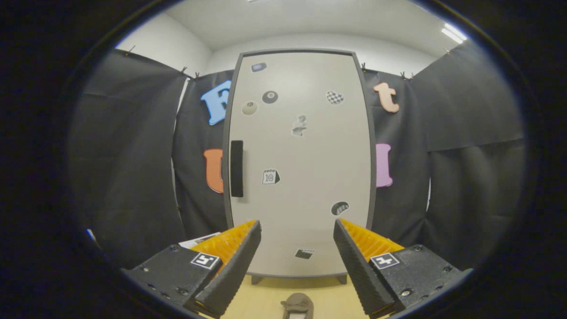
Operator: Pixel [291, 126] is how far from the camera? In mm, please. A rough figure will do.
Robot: 377 mm
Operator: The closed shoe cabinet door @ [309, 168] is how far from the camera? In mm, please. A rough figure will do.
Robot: 368 mm
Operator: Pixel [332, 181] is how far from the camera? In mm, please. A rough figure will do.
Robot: 362 mm
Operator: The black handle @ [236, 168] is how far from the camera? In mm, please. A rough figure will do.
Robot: 357 mm
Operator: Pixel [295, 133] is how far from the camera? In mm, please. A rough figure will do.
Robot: 375 mm
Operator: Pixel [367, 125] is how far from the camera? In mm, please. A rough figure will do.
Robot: 364 mm
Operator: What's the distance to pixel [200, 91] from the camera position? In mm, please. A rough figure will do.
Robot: 1056 mm
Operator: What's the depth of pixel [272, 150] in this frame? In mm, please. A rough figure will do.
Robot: 376 mm
